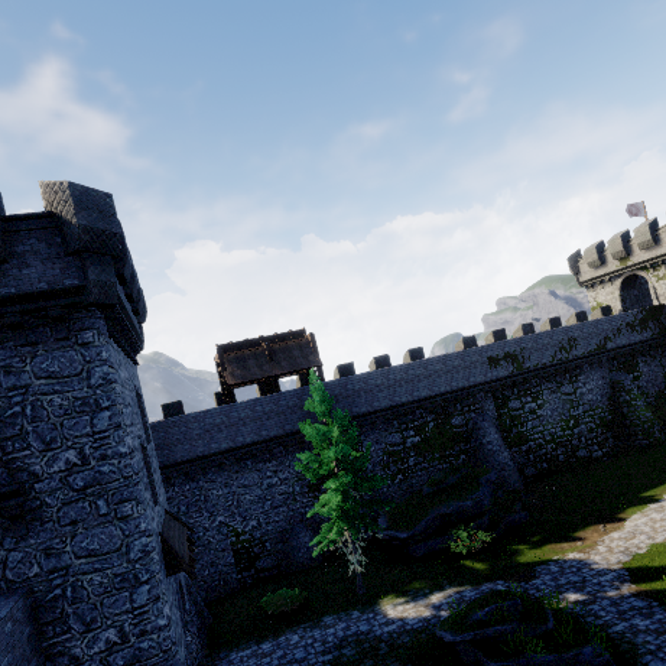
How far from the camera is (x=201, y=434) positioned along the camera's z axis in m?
26.2

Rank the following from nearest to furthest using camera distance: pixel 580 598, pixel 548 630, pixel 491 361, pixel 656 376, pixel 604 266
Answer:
1. pixel 548 630
2. pixel 580 598
3. pixel 491 361
4. pixel 656 376
5. pixel 604 266

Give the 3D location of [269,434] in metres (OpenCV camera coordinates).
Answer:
(-3.86, 6.25, 27.35)

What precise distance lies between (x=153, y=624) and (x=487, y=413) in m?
26.1

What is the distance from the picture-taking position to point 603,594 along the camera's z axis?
53.9 feet

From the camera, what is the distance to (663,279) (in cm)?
3942

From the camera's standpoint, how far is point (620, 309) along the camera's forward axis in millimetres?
43163

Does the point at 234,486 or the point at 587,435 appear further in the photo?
the point at 587,435

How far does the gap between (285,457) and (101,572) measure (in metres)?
16.4

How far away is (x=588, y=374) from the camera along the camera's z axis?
36.3 meters

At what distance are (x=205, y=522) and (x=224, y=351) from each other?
1045 cm

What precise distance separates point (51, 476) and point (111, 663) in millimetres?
5321

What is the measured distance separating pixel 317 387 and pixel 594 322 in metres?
26.2

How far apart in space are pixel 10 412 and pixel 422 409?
24510 mm

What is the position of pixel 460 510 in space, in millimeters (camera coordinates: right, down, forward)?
(6893, 9788, 24403)

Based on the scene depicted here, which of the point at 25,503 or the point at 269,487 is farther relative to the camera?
the point at 269,487

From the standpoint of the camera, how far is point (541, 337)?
114 feet

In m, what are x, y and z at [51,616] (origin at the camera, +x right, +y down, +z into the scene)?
(-7.40, 7.48, 11.35)

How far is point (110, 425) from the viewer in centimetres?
1267

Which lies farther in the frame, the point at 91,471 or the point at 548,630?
the point at 548,630

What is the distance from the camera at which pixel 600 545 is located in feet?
67.0

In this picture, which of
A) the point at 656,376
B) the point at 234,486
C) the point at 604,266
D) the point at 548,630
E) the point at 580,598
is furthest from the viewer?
the point at 604,266

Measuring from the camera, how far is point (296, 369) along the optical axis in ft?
94.0
